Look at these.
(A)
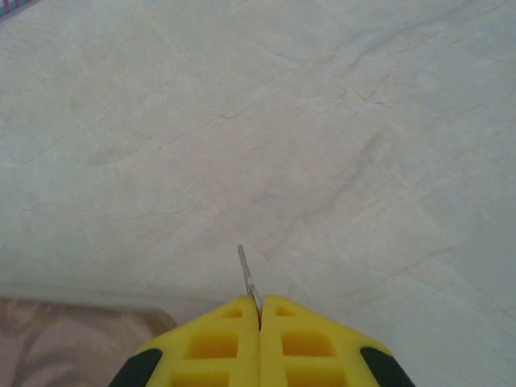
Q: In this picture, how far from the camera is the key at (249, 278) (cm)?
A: About 17.6 cm
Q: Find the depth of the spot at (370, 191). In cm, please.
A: About 17.2 cm
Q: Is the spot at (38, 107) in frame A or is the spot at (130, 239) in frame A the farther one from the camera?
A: The spot at (38, 107) in frame A
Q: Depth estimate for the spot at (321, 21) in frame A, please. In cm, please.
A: About 20.7 cm
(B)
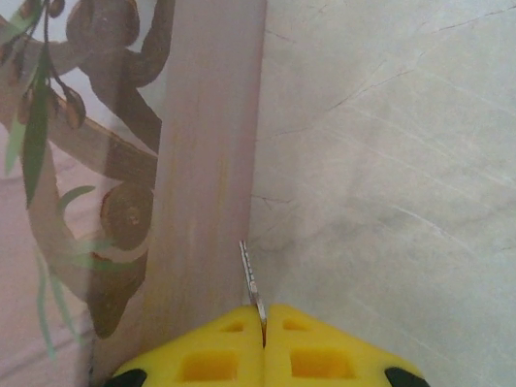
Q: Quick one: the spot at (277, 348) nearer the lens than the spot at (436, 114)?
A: Yes
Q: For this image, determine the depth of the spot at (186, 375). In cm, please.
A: About 7.0 cm
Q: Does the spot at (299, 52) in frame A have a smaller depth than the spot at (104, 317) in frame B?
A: No
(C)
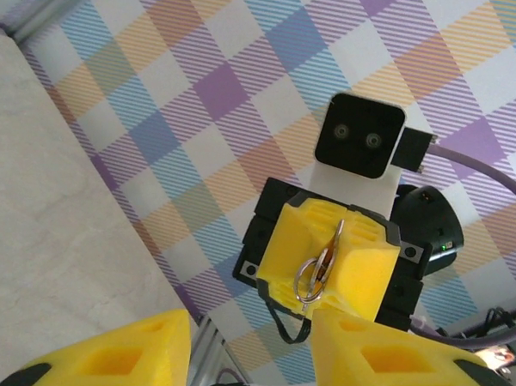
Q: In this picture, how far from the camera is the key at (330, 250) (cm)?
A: About 11.7 cm
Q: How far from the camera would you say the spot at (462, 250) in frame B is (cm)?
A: About 12.2 cm
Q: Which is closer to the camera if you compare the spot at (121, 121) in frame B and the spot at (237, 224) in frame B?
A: The spot at (121, 121) in frame B
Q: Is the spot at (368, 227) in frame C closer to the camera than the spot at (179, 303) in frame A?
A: Yes
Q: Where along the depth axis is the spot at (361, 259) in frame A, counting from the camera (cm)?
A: About 16.4 cm
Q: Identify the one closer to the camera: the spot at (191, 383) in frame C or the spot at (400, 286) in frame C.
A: The spot at (400, 286) in frame C
